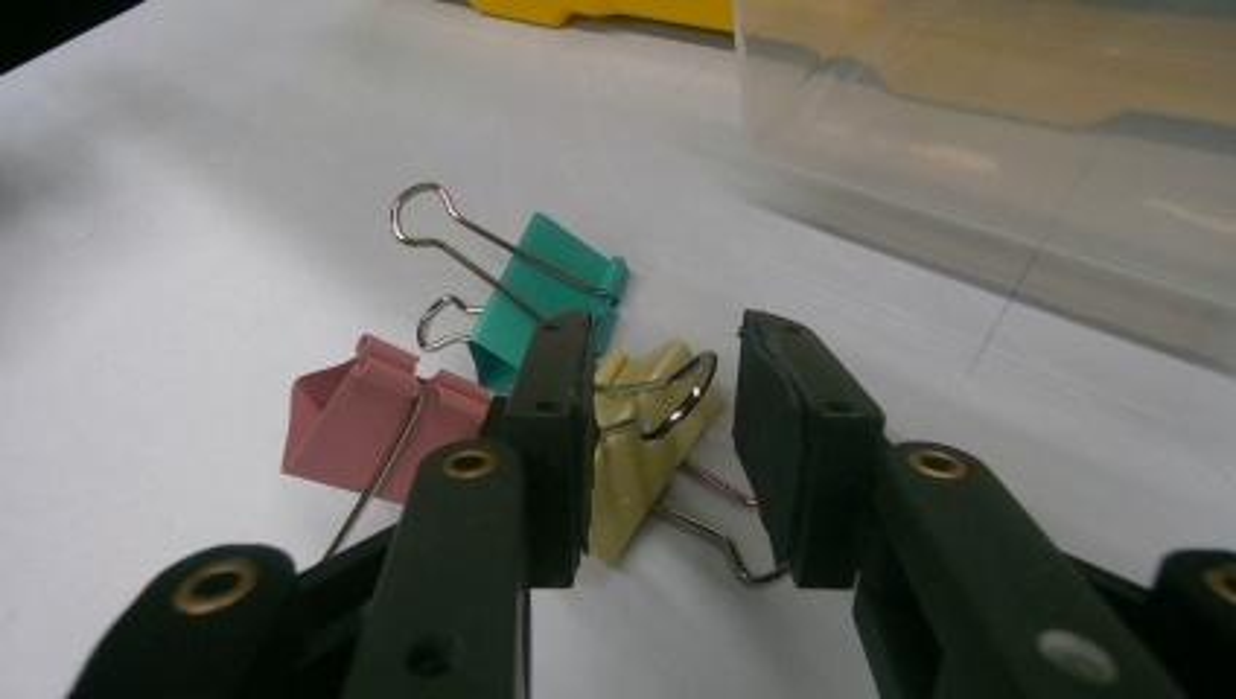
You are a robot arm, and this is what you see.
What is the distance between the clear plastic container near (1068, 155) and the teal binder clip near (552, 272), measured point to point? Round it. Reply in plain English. ~14 centimetres
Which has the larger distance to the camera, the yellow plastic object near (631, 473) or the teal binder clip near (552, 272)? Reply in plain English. Probably the teal binder clip.
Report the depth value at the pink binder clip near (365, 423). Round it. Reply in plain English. Depth: 11 centimetres.
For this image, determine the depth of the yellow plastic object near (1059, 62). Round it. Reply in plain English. Close to 15 centimetres.
